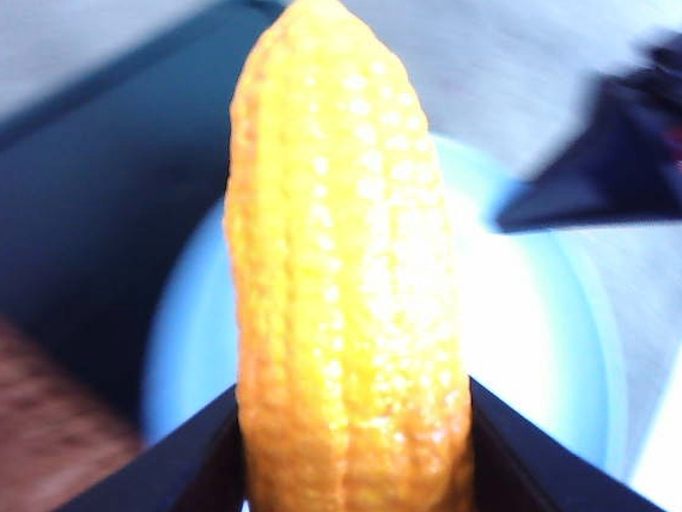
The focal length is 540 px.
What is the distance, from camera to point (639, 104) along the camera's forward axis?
21.7cm

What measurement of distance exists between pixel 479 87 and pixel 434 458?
0.383 meters

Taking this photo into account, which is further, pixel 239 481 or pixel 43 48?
pixel 43 48

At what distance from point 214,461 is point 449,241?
55 millimetres

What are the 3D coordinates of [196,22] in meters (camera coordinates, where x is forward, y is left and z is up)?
(0.346, 0.090, 0.147)

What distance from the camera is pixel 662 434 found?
1.164 ft

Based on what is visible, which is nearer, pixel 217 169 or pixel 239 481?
pixel 239 481

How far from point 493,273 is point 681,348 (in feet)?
0.636

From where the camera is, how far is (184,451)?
0.089 metres

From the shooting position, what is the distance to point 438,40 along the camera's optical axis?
422 mm

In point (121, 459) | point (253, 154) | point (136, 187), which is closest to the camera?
point (253, 154)

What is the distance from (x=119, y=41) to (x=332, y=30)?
0.899 ft

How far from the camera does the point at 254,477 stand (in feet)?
0.294

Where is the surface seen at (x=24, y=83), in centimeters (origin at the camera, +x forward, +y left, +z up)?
(29.7, 16.9, 9.2)

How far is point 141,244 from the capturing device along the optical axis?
284mm

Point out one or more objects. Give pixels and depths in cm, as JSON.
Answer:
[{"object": "corn", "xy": [342, 293], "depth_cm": 8.3}, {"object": "plate", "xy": [528, 352], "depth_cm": 30.0}]

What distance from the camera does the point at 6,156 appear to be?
10.94 inches

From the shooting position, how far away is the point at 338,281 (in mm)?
84
